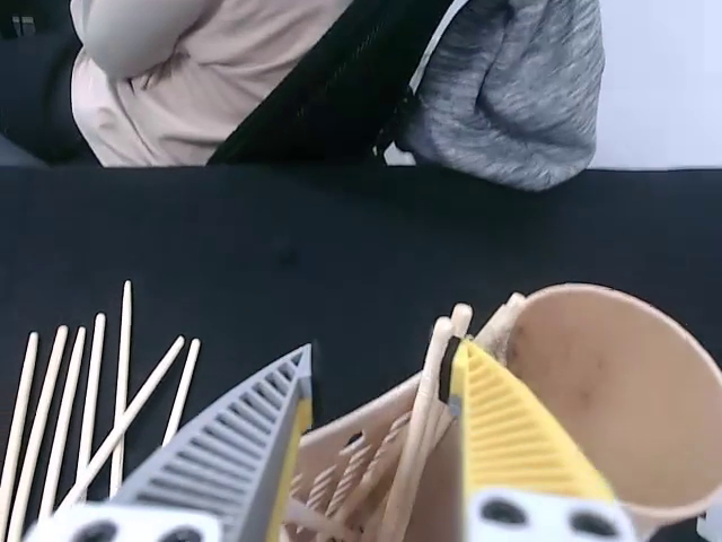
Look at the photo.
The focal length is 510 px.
From the viewpoint of this photo, the surface at (x=573, y=88) is 0.47 meters away.
From the camera's viewpoint, the farther of the surface at (x=475, y=149) and the surface at (x=234, y=383) is the surface at (x=475, y=149).
Depth comparison of the surface at (x=442, y=46) and the surface at (x=600, y=381): the farther is the surface at (x=442, y=46).
